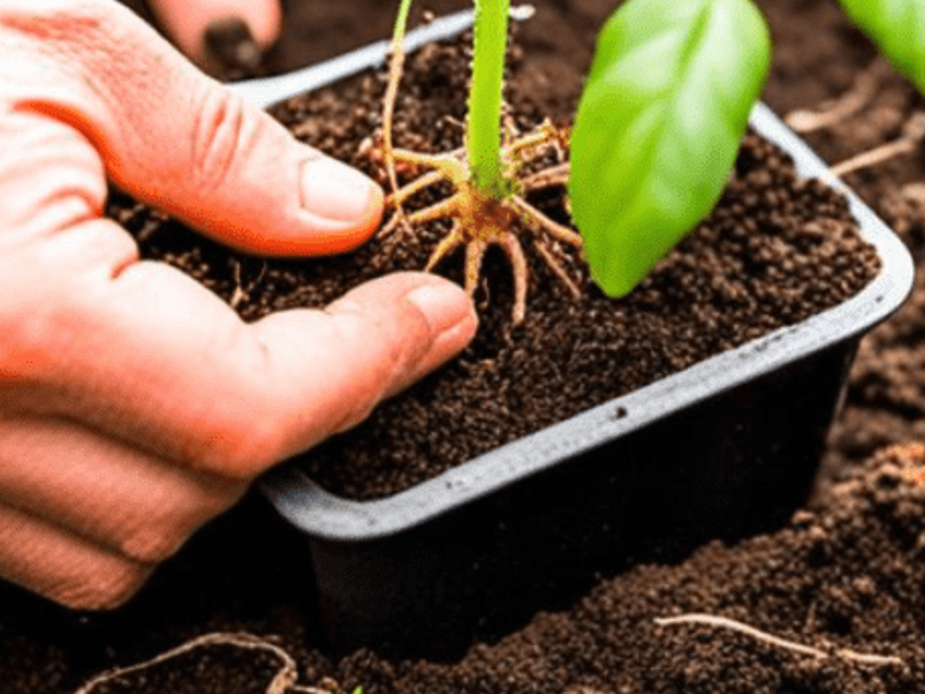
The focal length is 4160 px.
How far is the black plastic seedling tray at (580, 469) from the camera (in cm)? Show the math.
Edges: (334, 640), (881, 219)
Actual span ≈ 12.1 cm
Span in the image = √((881 - 334)² + (640 - 219)²) = 690 px
Distance from the camera = focal length · actual span / span in the image = 4160 · 12.1 / 690 = 73.0 cm
